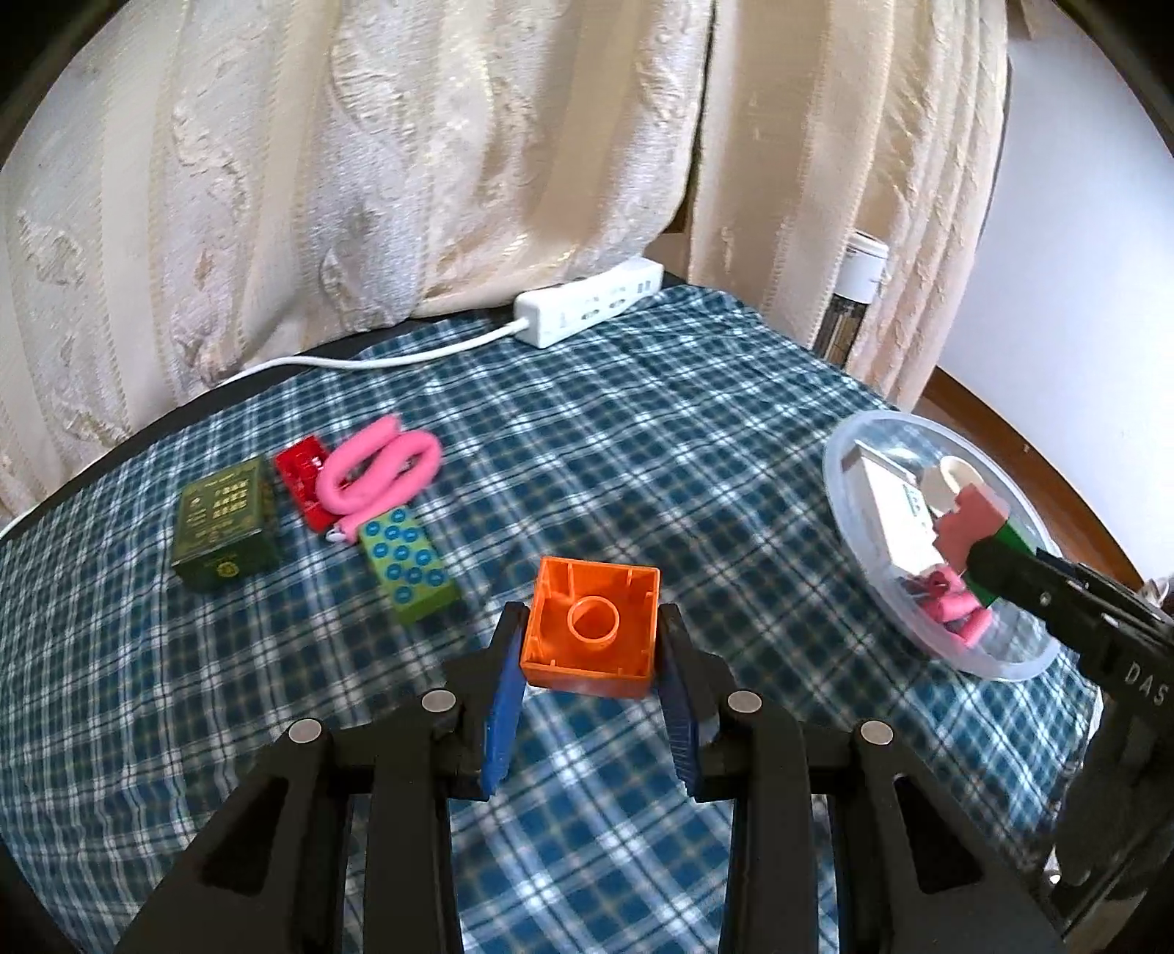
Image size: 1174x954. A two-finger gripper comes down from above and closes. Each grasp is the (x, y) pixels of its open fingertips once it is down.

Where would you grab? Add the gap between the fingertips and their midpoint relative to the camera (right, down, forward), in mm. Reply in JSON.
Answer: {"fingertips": [[340, 582], [462, 528]], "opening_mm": 71, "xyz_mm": [-96, 30, 215]}

